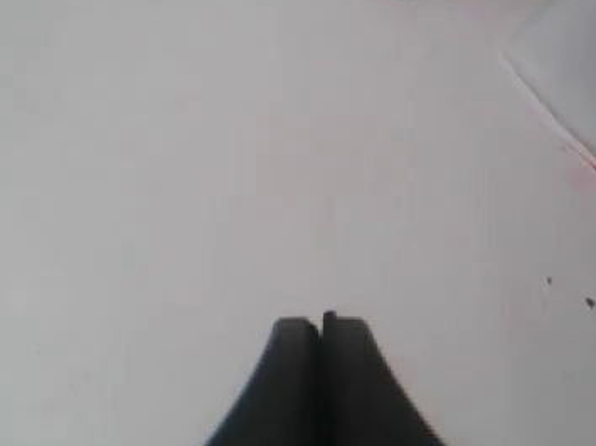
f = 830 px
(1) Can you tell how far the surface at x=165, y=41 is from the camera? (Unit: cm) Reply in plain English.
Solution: The surface at x=165, y=41 sits about 30.3 cm away.
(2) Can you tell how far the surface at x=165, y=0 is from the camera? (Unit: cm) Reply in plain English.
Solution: The surface at x=165, y=0 sits about 30.5 cm away.
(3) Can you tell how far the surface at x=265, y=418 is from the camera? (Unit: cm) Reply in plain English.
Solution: The surface at x=265, y=418 sits about 8.9 cm away.
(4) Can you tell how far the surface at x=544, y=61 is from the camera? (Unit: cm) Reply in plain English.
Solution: The surface at x=544, y=61 sits about 29.9 cm away.
